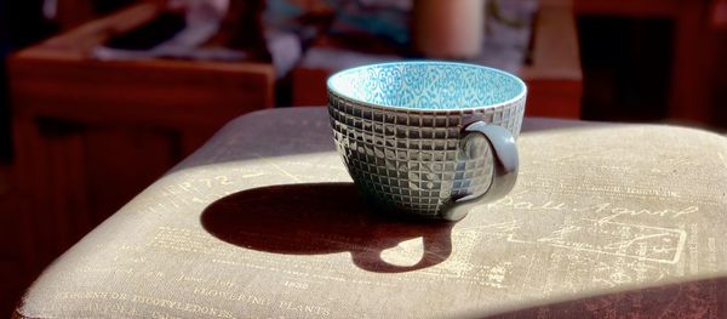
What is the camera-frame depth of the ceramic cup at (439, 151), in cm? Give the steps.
Edges: (328, 113), (524, 113)
Physical span across the line of sight ≈ 10.2 cm
Apparent span = 524 - 328 = 196 px
Focal length ≈ 910 px
Distance = focal length * physical span / apparent span = 910 * 10.2 / 196 = 47.4 cm
